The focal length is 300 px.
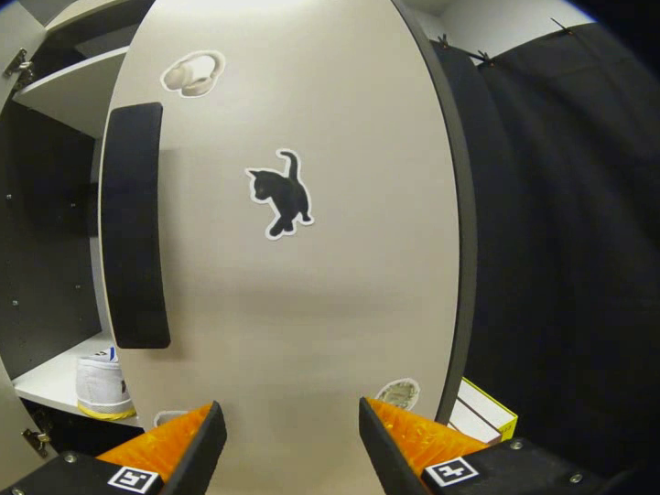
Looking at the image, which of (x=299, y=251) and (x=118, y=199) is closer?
(x=118, y=199)

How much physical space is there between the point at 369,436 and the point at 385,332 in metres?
0.096

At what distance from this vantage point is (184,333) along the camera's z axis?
6.24 inches

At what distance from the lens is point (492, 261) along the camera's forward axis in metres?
0.843

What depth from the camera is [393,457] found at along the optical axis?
83 millimetres

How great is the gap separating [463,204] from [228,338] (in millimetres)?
208

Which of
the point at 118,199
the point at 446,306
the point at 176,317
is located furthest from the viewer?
the point at 446,306

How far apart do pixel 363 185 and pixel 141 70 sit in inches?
7.41

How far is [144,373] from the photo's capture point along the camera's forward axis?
0.486 ft

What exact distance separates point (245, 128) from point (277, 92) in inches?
1.56

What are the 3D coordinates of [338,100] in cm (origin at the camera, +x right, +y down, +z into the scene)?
(1.0, -12.0, 18.7)

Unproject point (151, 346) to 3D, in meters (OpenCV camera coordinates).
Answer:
(-0.090, 0.057, 0.122)

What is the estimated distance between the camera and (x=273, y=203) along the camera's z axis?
0.175 meters

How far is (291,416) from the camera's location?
18.3cm

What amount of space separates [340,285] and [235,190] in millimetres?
96

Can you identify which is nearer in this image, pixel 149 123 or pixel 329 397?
pixel 149 123

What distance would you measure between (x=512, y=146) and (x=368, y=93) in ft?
3.113

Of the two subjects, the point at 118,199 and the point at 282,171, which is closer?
the point at 118,199

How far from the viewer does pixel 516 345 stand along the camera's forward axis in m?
0.807

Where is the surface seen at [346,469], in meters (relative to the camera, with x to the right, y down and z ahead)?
(0.027, 0.235, 0.201)

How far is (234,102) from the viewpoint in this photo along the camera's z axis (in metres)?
0.164

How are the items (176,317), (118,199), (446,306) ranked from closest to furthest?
1. (118,199)
2. (176,317)
3. (446,306)

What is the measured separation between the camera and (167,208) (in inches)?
6.02
